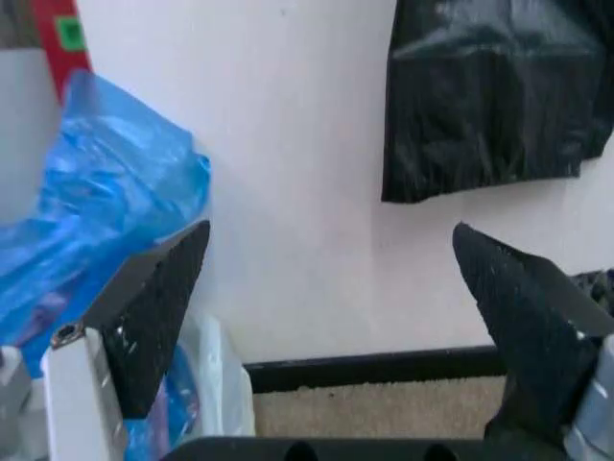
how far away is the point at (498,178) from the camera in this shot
~432 millimeters
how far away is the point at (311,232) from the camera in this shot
~518 millimeters
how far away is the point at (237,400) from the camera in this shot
~468 millimeters
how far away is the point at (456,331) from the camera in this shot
~586 millimeters
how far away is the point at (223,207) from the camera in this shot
~501 millimeters
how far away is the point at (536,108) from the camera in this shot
~408 millimeters
